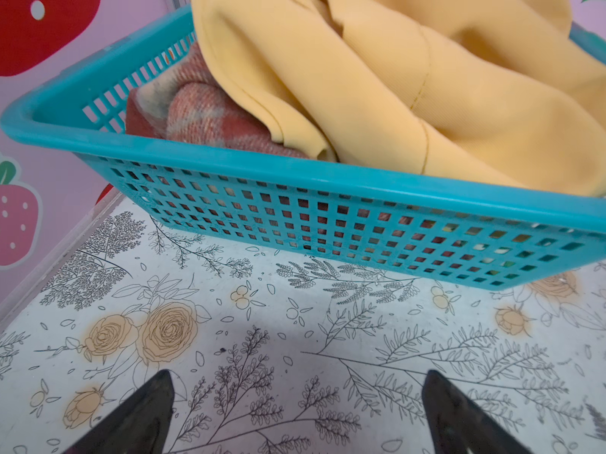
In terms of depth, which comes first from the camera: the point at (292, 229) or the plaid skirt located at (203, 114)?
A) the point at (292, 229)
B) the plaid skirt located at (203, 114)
B) the plaid skirt located at (203, 114)
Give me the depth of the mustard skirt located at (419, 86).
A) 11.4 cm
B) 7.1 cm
A) 11.4 cm
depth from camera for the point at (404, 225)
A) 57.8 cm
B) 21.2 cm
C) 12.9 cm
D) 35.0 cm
C) 12.9 cm
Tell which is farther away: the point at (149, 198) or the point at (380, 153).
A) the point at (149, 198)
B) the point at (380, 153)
A) the point at (149, 198)
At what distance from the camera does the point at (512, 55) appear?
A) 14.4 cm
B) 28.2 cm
A) 14.4 cm
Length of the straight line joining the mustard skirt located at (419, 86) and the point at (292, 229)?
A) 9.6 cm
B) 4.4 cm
A) 9.6 cm
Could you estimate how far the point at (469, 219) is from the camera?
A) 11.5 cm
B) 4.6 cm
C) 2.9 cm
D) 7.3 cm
A) 11.5 cm
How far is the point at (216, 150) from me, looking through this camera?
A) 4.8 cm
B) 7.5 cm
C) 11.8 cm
C) 11.8 cm
